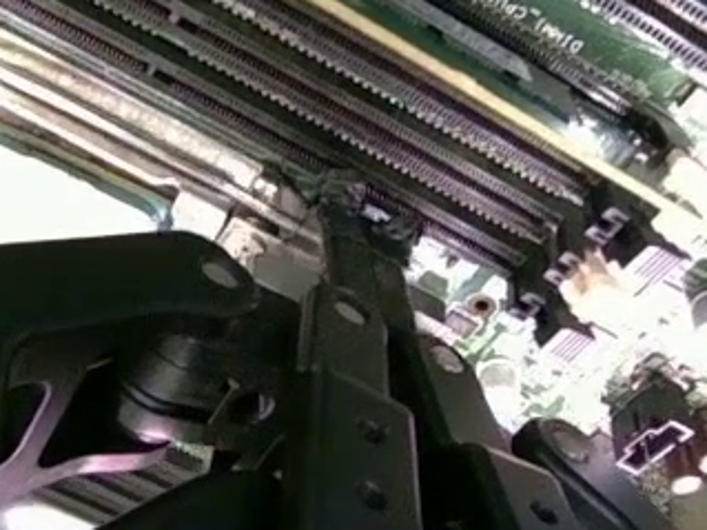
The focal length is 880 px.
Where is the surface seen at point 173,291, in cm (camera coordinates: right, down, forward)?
(-2.1, 0.3, 10.2)

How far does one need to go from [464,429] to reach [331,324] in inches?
0.83

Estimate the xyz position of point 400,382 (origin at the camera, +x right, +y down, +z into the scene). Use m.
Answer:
(0.006, 0.016, 0.119)

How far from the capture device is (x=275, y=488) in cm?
8.5

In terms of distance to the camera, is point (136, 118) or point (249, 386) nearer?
point (249, 386)

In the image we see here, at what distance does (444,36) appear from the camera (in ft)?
0.374

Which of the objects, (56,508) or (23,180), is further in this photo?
(56,508)

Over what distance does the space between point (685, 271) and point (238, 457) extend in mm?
91

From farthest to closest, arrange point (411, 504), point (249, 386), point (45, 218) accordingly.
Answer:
1. point (45, 218)
2. point (249, 386)
3. point (411, 504)

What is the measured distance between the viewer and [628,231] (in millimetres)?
138

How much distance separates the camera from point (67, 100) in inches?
5.79

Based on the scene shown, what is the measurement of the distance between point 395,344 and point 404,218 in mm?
37

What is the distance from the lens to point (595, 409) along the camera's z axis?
18.1cm

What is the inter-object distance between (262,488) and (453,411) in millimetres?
35

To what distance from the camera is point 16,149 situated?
15.0 cm

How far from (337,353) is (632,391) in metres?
0.092

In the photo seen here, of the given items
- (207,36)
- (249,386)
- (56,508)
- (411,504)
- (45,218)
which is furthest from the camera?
(56,508)

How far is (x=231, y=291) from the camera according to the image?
11.1cm

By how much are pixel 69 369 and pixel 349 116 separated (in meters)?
0.069

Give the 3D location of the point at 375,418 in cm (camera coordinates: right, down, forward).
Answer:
(0.2, 1.6, 9.4)

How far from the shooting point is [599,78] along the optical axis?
0.135 metres

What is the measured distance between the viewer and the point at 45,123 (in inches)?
5.83

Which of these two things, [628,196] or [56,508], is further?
[56,508]
